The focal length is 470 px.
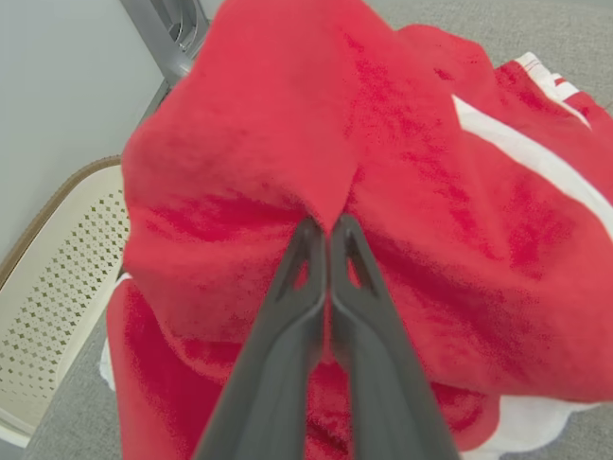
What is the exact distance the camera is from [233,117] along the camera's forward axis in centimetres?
12.1

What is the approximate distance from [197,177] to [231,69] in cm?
3.2

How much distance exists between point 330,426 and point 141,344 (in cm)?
6.6

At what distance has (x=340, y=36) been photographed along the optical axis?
138 millimetres

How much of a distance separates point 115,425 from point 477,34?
0.993ft

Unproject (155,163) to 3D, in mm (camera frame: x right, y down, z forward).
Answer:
(-42, -19, 128)

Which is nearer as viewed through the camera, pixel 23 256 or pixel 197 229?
pixel 197 229

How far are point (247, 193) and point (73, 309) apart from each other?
56.5 cm

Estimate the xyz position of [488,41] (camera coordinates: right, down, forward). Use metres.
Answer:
(0.116, -0.120, 0.286)

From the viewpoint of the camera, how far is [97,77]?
600 mm

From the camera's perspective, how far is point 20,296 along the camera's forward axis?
0.528 m

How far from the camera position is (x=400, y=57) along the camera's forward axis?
0.138 metres

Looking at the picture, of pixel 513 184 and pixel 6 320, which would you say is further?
pixel 6 320

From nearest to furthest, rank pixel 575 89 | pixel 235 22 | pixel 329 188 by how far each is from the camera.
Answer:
pixel 329 188 → pixel 235 22 → pixel 575 89

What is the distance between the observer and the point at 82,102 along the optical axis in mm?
584

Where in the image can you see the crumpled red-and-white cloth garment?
(464, 259)

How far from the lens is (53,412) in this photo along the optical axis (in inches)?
9.36

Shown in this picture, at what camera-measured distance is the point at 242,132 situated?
0.118m
